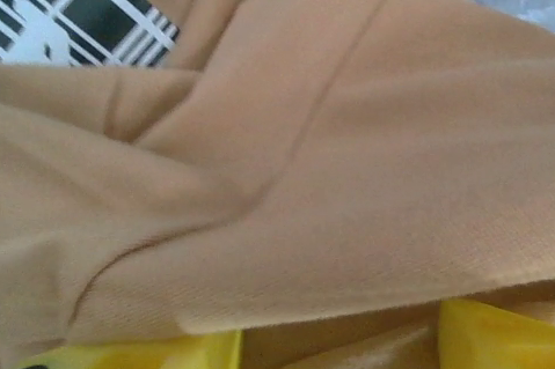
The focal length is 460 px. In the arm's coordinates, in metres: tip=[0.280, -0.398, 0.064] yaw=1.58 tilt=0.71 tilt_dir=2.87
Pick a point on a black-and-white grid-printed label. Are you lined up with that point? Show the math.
Black-and-white grid-printed label: pixel (51, 7)
Where the gripper would land if it went straight down: (339, 324)
Gap right in the image ≈ -0.068 m
Gap up in the image ≈ 0.072 m
Image right, in the arm's axes = (cos(yaw), sin(yaw)) = (cos(1.58), sin(1.58)) = (-0.009, 1.000)
Image up, in the arm's axes = (-sin(yaw), cos(yaw)) = (-1.000, -0.009)
Move = gap right × image right + gap up × image up = -0.068 × (-0.009, 1.000) + 0.072 × (-1.000, -0.009) = (-0.071, -0.069) m
New position = tip + move = (0.280, -0.398) + (-0.071, -0.069) = (0.209, -0.467) m
Length of the move = √((-0.071)² + (-0.069)²) = 0.099 m
Lined up (within 0.02 m)? 0.099 ≥ 0.02, so no
